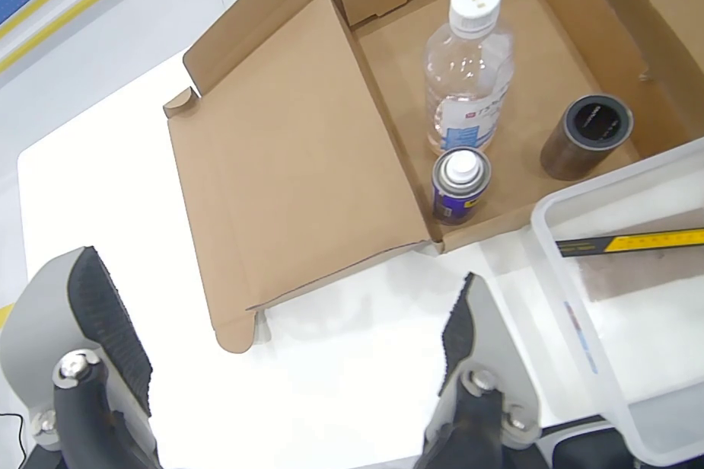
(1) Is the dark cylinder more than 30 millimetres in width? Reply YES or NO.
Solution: YES.
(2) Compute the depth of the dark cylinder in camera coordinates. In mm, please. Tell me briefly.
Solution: That's 300 millimetres.
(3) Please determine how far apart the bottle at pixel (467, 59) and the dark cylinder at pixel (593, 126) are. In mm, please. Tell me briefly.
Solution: Estimated: 148 millimetres.
